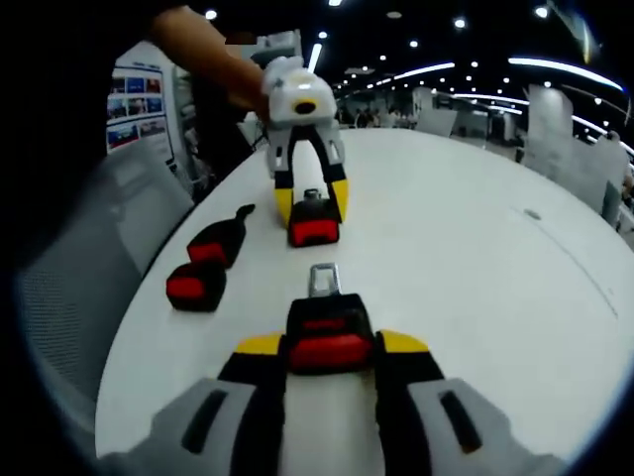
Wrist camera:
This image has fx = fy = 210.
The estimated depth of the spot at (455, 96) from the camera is 145.8 in.
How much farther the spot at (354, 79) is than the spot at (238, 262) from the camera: 170.9 in.
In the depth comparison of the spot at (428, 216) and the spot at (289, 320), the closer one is the spot at (289, 320).
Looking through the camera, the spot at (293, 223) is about 8.1 in away.
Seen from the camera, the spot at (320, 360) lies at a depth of 3.8 in.
